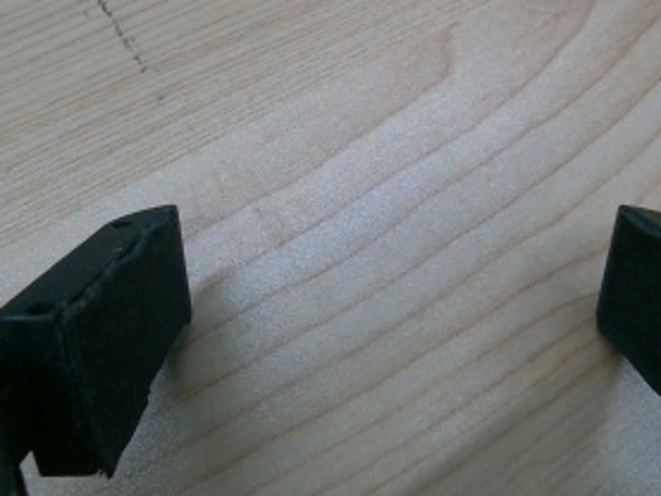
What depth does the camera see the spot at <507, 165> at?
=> 119 mm
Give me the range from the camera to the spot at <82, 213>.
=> 119 mm
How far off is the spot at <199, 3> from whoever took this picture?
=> 141 mm
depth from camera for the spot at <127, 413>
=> 76 mm
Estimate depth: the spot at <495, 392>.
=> 100 mm
